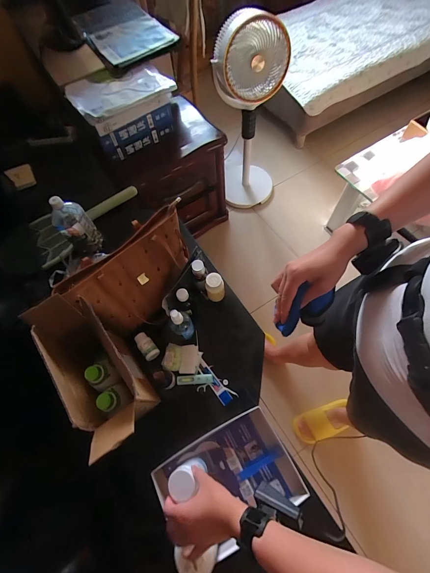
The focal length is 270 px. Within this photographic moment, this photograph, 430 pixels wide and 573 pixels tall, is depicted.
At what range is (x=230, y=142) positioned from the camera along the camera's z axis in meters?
1.412

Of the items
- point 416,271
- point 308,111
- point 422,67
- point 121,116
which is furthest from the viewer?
point 422,67

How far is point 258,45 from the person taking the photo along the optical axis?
3.341ft

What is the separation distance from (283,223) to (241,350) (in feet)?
3.882

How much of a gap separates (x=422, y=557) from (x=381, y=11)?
2.746 meters

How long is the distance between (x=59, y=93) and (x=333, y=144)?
144.8 cm

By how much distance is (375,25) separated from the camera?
160.4 centimetres

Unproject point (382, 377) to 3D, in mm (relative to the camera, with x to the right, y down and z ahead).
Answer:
(232, 127, 381)

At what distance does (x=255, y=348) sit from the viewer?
0.759 meters

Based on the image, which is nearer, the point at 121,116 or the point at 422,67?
the point at 121,116

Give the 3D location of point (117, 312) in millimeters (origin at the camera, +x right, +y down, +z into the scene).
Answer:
(-241, 65, 680)

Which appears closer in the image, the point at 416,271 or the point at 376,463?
the point at 416,271

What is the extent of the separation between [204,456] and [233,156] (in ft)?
4.729

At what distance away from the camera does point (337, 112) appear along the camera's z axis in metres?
1.550

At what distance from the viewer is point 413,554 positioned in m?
0.961

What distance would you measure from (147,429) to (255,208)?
4.187 feet

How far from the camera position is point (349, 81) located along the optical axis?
4.777ft

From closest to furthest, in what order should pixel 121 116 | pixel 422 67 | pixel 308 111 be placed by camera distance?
pixel 121 116, pixel 308 111, pixel 422 67

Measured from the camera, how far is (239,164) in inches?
63.66

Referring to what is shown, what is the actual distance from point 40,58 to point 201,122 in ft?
2.014

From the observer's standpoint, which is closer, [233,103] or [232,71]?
[232,71]

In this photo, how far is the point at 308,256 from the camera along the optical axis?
0.422 m

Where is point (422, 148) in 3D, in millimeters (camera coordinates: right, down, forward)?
(733, -489, 971)
